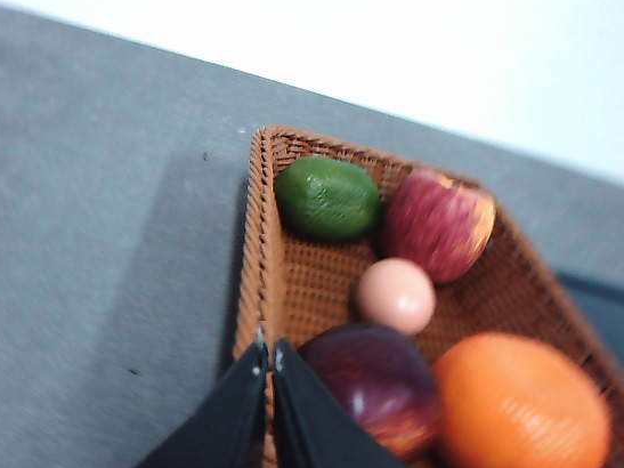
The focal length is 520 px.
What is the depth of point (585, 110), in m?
0.749
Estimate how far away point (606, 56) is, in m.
0.706
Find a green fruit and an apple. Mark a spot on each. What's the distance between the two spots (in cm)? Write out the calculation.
Green fruit: at (329, 199), depth ≈ 34.9 cm
Apple: at (439, 222), depth ≈ 33.9 cm
Gap across the image ≈ 7.3 cm
Depth gap = 34.9 − 33.9 = 1.0 cm
Straight-line distance = √(gap across the image² + depth gap²) = √(7.3² + 1.0²) = 7.4 cm
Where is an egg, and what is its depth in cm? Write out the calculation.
Pixel: (394, 295)
Opposite edges: (361, 279), (433, 307)
Size in pixels = √((433 − 361)² + (307 − 279)²) = 77 px
Physical size ≈ 4.4 cm
Depth = focal length × physical size ÷ size in pixels = 520 × 4.4 ÷ 77 = 29.7 cm
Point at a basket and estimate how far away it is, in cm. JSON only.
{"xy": [298, 281], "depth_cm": 33.4}
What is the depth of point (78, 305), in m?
0.278
